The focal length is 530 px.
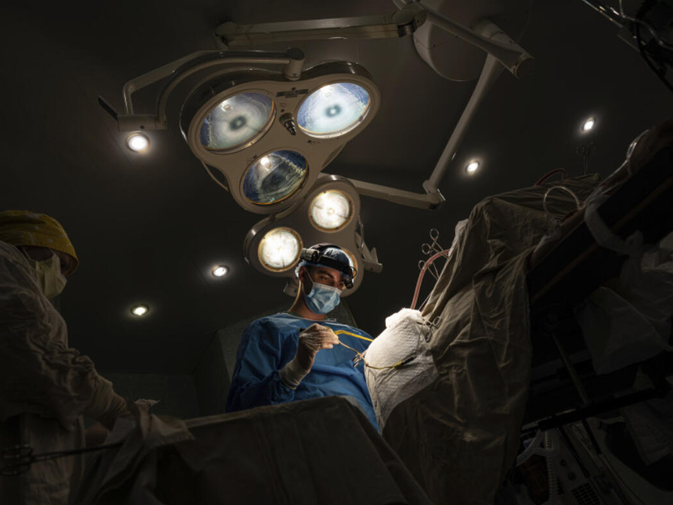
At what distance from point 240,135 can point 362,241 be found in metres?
1.01

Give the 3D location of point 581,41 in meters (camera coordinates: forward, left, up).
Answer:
(2.97, -1.40, 1.20)

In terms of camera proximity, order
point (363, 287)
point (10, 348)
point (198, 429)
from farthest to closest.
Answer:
point (363, 287)
point (10, 348)
point (198, 429)

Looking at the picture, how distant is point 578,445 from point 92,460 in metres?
2.46

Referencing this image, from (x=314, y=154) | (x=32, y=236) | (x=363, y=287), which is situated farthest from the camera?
(x=363, y=287)

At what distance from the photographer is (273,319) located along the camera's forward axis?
290cm

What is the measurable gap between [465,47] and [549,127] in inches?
44.8

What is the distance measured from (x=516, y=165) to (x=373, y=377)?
204 centimetres

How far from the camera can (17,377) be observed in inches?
56.2

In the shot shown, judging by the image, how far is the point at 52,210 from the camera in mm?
2861

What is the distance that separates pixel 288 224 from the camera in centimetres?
271

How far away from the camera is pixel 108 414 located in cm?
163

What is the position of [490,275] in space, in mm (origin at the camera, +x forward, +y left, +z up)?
(1852, -543, -80)

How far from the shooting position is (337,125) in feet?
7.74

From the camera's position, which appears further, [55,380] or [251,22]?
[251,22]

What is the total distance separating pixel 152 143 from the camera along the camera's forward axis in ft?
8.75

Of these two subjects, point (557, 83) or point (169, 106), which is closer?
point (169, 106)

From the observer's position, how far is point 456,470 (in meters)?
1.72

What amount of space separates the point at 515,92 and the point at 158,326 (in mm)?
2860

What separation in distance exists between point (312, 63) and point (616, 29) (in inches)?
69.1

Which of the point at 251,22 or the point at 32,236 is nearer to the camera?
the point at 32,236

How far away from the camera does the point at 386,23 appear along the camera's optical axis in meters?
2.14

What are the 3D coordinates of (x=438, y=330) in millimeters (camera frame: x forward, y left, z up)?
(2039, -395, -299)
